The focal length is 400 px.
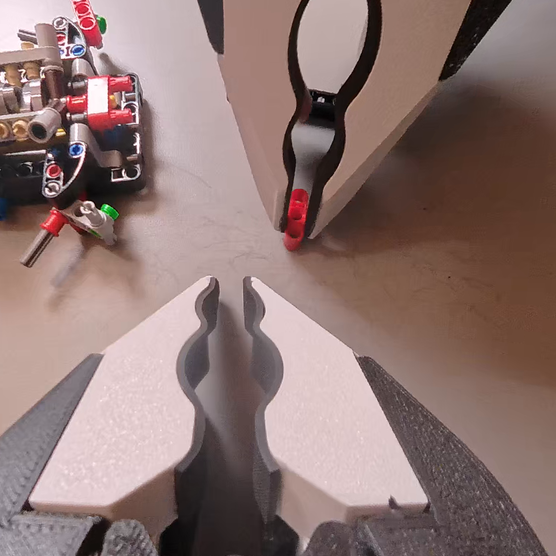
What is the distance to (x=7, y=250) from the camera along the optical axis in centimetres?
15.6

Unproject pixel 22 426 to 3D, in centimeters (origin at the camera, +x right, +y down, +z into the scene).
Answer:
(-4.9, 2.9, 6.9)

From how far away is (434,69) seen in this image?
0.12m

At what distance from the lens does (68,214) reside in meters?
0.14

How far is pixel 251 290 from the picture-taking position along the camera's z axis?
12.2cm

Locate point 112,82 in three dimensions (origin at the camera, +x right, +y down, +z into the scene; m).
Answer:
(-0.067, -0.076, 0.161)

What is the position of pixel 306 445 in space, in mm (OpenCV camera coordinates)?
(5, 31, 72)

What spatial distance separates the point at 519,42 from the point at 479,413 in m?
0.18

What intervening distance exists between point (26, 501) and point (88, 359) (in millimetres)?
36

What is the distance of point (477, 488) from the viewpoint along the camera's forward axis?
6.8cm

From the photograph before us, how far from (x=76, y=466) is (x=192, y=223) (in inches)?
4.67

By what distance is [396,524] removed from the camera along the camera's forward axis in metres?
0.06

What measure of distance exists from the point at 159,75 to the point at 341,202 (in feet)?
0.38

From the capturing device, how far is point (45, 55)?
0.15 metres

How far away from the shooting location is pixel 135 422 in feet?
0.24

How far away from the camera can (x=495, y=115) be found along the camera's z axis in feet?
0.66
